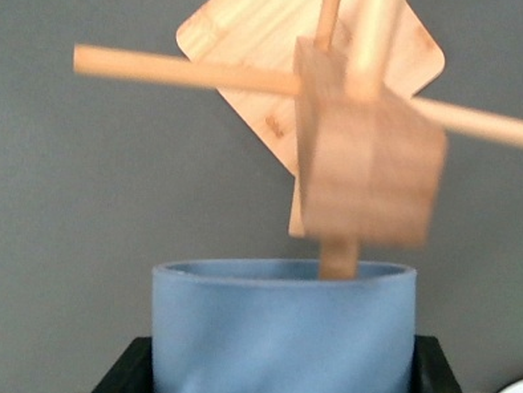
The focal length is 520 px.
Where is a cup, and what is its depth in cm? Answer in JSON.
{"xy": [283, 365], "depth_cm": 12.4}
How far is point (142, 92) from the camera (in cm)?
42.2
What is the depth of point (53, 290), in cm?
47.5
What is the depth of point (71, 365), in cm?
50.2
